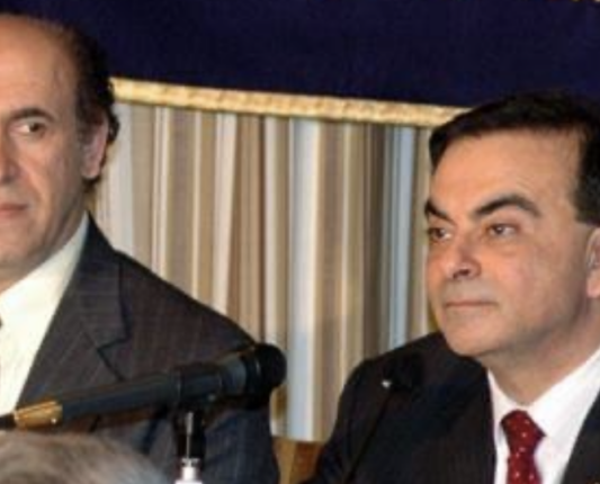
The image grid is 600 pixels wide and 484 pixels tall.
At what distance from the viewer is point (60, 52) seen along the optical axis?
9.00m

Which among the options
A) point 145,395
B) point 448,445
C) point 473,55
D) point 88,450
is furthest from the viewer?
point 473,55

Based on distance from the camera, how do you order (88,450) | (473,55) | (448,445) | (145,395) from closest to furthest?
1. (88,450)
2. (145,395)
3. (448,445)
4. (473,55)

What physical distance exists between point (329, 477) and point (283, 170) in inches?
93.2

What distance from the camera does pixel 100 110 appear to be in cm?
908

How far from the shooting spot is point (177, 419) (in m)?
6.64

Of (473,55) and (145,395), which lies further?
(473,55)

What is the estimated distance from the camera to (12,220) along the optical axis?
8.75 metres

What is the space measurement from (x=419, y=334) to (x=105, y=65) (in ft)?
5.49

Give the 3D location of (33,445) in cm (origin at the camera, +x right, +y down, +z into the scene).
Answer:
(-20, 15, 413)

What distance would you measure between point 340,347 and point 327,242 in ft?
0.66

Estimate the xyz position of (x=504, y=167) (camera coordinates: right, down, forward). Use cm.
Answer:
(29, -11, 799)

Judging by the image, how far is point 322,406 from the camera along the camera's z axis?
10.7 metres

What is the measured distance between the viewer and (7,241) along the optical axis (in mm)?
8731

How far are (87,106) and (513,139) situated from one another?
1.18 m

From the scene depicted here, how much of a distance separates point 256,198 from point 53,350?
6.88 ft

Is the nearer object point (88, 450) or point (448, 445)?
point (88, 450)

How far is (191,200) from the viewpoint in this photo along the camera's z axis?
1082 centimetres

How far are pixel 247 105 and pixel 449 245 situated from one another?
7.72 ft

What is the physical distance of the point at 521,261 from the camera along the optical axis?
26.0ft

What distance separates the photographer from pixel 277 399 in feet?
35.0

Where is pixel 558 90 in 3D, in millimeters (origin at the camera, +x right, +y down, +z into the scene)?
(436, -255, 9365)

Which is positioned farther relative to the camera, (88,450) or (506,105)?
(506,105)
